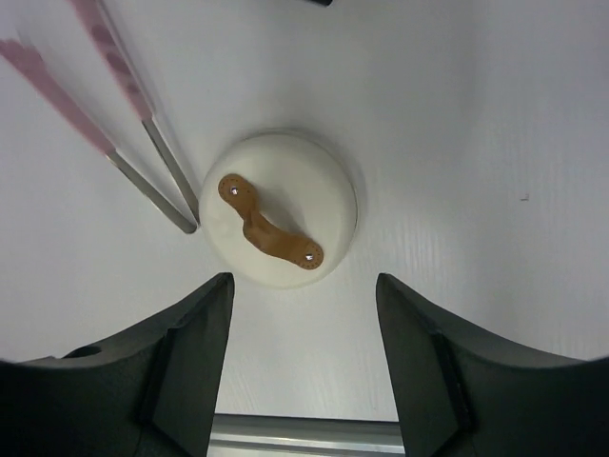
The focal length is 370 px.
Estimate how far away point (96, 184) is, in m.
0.293
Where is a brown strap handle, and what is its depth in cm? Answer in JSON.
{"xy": [269, 227], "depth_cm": 22.8}
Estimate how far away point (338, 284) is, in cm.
27.7
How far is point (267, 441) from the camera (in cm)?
35.6
